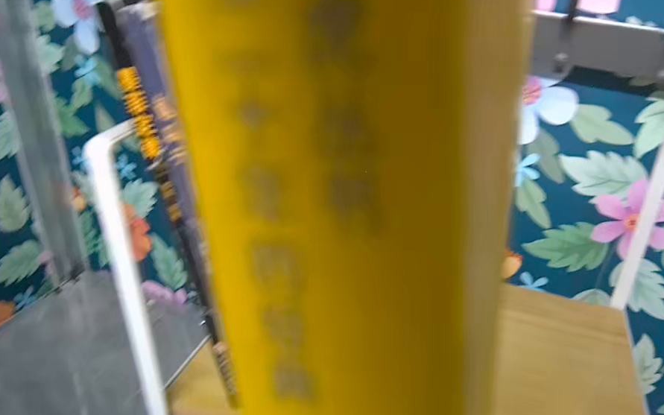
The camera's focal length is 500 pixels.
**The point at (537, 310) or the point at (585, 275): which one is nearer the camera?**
point at (537, 310)

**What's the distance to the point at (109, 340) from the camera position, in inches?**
25.8

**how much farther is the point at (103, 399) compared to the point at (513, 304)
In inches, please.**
7.3

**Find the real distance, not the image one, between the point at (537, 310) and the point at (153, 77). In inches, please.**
12.4

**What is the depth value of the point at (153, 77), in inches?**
8.8

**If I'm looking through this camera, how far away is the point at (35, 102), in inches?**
27.5

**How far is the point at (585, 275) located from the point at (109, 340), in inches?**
22.2

